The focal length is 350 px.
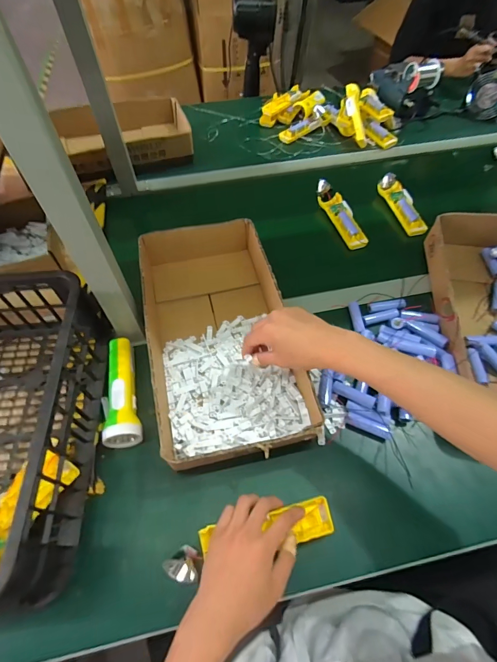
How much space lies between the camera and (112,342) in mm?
573

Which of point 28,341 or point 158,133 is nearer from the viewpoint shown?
point 28,341

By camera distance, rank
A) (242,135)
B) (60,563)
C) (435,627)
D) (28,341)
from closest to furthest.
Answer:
(60,563) → (435,627) → (28,341) → (242,135)

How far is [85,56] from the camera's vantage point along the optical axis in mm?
629

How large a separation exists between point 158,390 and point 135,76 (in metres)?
2.364

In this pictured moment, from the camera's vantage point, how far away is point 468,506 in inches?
18.90

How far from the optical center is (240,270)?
685mm

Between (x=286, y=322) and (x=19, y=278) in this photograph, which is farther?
(x=19, y=278)

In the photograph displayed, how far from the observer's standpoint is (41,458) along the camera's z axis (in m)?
0.378

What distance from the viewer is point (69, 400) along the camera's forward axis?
0.454 metres

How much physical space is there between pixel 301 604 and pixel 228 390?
13.89 inches

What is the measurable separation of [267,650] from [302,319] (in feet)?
1.525

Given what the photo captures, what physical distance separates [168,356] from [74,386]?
154mm

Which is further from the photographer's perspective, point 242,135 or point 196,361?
point 242,135

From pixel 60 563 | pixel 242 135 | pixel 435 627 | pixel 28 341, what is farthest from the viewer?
pixel 242 135

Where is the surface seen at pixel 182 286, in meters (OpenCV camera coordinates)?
(-0.125, -0.084, 0.664)

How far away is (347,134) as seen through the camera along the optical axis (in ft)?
3.227

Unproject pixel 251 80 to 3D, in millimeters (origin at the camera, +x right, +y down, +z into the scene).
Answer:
(10, -872, 1219)

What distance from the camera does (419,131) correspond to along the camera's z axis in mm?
1026

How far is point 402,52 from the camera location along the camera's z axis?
1203mm

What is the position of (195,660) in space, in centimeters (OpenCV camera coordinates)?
(-4.9, 30.4, 32.3)

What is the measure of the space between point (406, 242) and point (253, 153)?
1.616 ft

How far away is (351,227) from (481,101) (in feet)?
2.225
